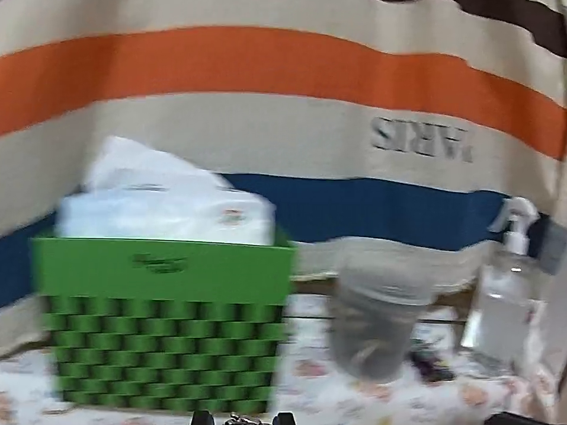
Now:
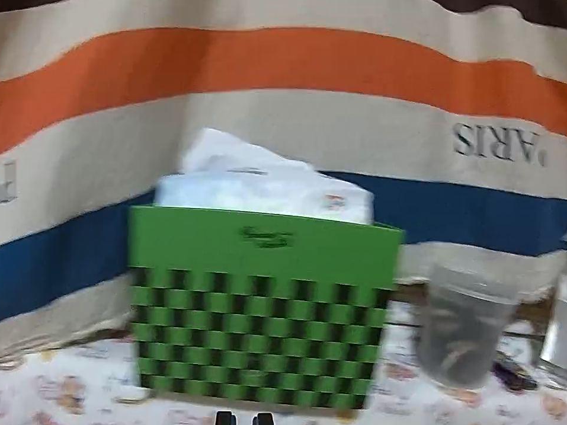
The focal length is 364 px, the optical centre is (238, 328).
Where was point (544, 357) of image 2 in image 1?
[466, 344]
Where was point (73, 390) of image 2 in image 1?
[4, 404]
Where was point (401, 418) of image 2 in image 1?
[310, 416]
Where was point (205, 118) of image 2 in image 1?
[113, 125]
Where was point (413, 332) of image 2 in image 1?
[327, 325]
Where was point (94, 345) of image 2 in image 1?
[20, 359]
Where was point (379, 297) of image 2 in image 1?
[274, 313]
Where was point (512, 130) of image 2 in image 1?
[436, 126]
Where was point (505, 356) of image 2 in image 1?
[423, 344]
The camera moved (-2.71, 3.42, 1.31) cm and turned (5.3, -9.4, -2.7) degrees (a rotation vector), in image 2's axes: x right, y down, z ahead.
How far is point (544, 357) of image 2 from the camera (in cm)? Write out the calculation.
In image 1: (466, 344)
Lens distortion: too large to triangulate
Depth by eye: about 31.8 cm
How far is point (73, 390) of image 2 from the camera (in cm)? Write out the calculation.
In image 1: (4, 404)
Lens distortion: too large to triangulate
Depth by eye: about 29.5 cm
